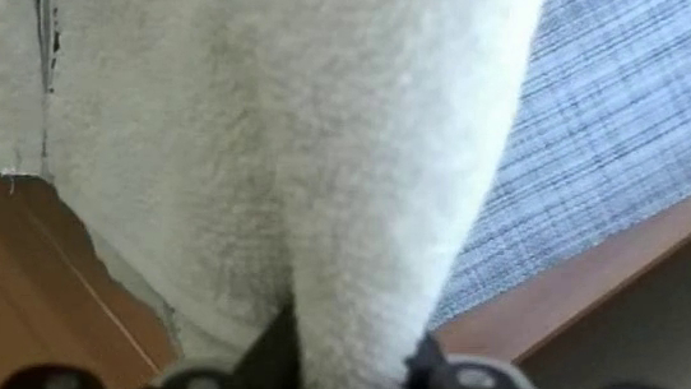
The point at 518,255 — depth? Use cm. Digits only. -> 49.6
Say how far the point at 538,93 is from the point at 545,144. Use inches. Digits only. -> 1.0
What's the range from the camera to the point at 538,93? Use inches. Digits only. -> 19.2
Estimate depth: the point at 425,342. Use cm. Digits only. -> 14.6
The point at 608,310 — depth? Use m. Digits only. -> 0.550
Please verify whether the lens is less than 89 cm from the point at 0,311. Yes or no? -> Yes.
